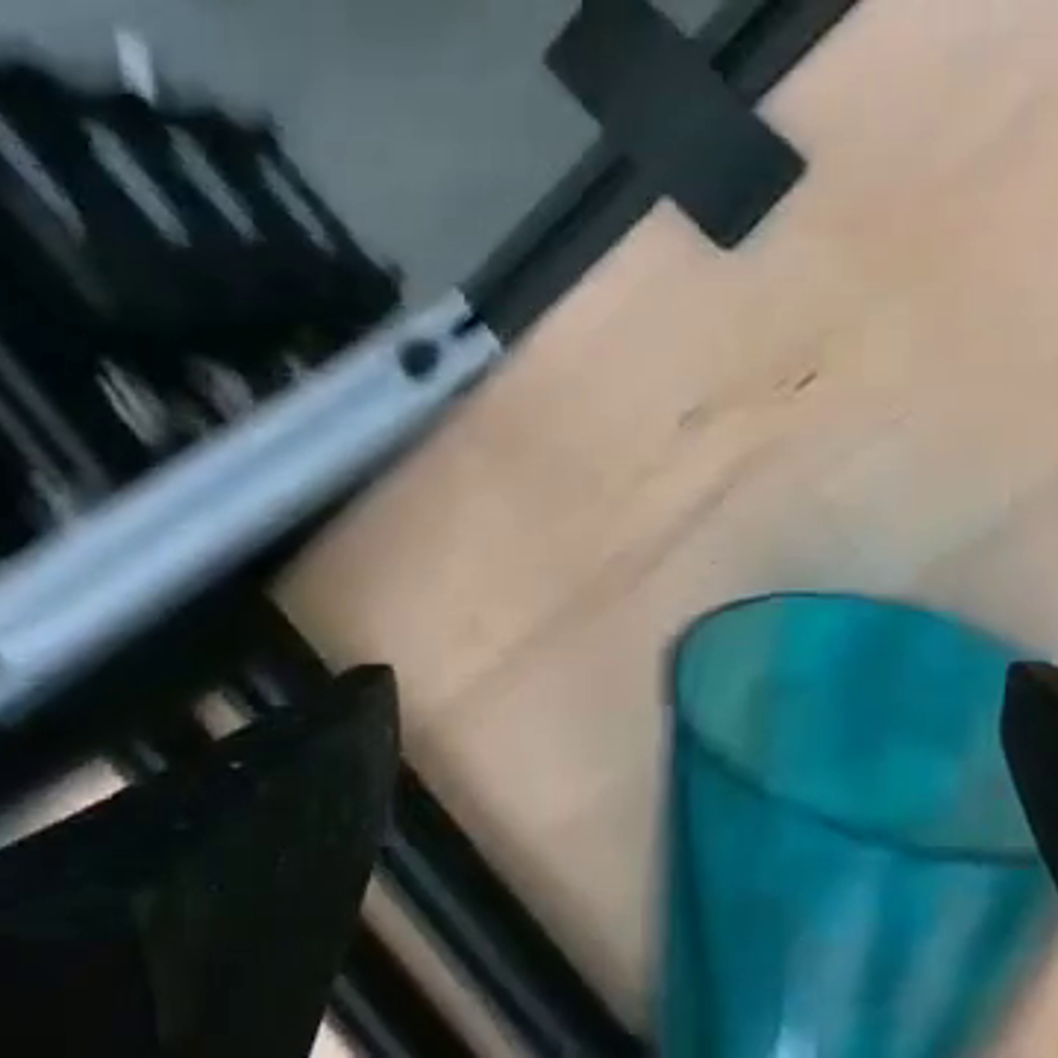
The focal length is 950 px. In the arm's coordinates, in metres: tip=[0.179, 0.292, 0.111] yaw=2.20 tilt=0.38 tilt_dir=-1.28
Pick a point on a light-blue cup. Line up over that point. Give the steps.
Light-blue cup: pixel (859, 891)
Going straight down, the gripper lands at: (856, 495)
Error right in the picture ≈ 0.012 m
Error up in the picture ≈ -0.068 m
Picture right, in the arm's axes = (cos(yaw), sin(yaw)) = (cos(2.20), sin(2.20)) = (-0.589, 0.808)
Picture up, in the arm's axes = (-sin(yaw), cos(yaw)) = (-0.808, -0.589)
Move = error right × picture right + error up × picture up = 0.012 × (-0.589, 0.808) + (-0.068) × (-0.808, -0.589) = (0.048, 0.050) m
New position = tip + move = (0.179, 0.292) + (0.048, 0.050) = (0.227, 0.342) m
Distance to move = √(0.048² + 0.050²) = 0.069 m
Lined up already (within 0.02 m)? 0.069 ≥ 0.02, so no
